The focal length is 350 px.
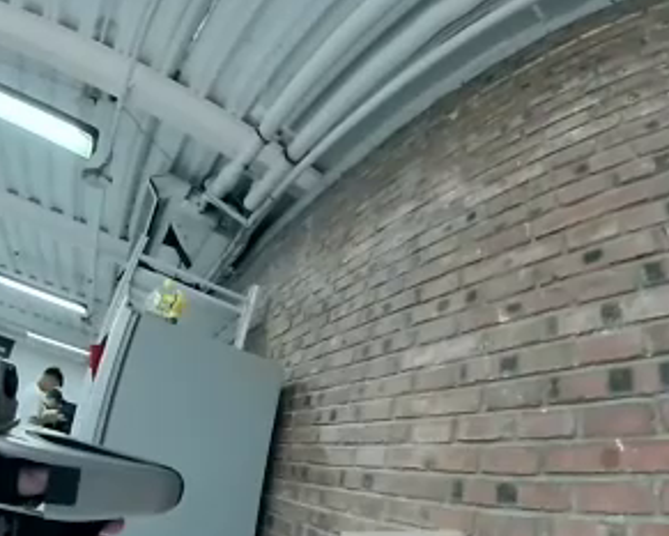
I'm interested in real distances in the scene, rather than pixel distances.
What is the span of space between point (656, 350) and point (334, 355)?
2.861ft

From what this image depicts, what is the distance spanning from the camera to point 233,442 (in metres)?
0.968

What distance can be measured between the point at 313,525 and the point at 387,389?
442 millimetres

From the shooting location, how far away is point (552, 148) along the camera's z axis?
762 millimetres

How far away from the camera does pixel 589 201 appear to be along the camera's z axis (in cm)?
60.6

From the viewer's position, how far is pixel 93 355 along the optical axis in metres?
1.030

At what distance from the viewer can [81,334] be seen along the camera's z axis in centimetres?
388.1

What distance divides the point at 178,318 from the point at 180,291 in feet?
0.306

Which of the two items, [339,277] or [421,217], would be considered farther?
[339,277]

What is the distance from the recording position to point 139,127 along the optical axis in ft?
7.379

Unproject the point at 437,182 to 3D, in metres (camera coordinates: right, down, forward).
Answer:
(0.311, -0.275, 1.081)

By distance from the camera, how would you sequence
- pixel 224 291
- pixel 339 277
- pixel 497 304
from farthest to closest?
pixel 224 291 > pixel 339 277 > pixel 497 304

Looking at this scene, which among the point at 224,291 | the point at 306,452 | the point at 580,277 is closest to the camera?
the point at 580,277

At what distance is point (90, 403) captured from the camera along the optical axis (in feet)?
2.669

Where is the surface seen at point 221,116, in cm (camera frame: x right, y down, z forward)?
(-63.3, -86.1, 200.4)

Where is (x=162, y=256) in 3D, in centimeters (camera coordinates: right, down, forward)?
(-117.5, -11.9, 239.8)

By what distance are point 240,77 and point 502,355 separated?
1956 millimetres

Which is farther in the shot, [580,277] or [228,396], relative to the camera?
[228,396]

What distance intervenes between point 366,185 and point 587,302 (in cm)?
112.4

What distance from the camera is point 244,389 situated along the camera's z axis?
1.062m

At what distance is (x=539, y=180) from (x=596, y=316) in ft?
1.288

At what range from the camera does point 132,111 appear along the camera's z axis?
2.159 m

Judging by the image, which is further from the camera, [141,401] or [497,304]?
[141,401]
